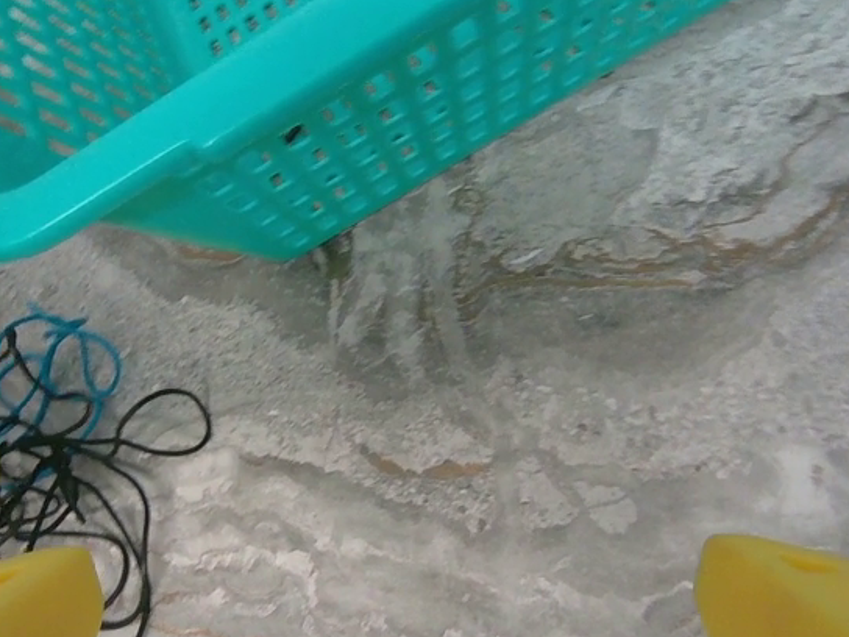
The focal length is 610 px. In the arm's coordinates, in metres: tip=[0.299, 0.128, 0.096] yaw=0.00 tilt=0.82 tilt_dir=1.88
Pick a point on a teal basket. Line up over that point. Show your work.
Teal basket: at (203, 105)
Where the gripper would land: (492, 559)
Error right in the picture ~ -0.023 m
Error up in the picture ~ 0.072 m
Picture right, in the arm's axes = (cos(yaw), sin(yaw)) = (cos(0.00), sin(0.00)) = (1.000, 0.000)
Picture up, in the arm's axes = (-sin(yaw), cos(yaw)) = (0.000, 1.000)
Move = error right * picture right + error up * picture up = -0.023 * (1.000, 0.000) + 0.072 * (0.000, 1.000) = (-0.023, 0.072) m
New position = tip + move = (0.299, 0.128) + (-0.023, 0.072) = (0.276, 0.200) m
Length of the move = sqrt((-0.023)**2 + 0.072**2) = 0.076 m
Lined up before moving (within 0.02 m)? 0.076 >= 0.02, so no
